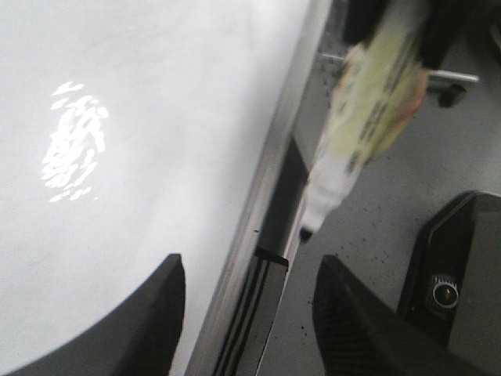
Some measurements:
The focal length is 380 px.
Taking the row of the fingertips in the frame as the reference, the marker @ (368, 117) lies above it.
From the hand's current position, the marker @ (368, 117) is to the right.
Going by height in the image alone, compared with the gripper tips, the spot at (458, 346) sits lower.
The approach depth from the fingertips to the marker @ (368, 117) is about 1.8 centimetres.
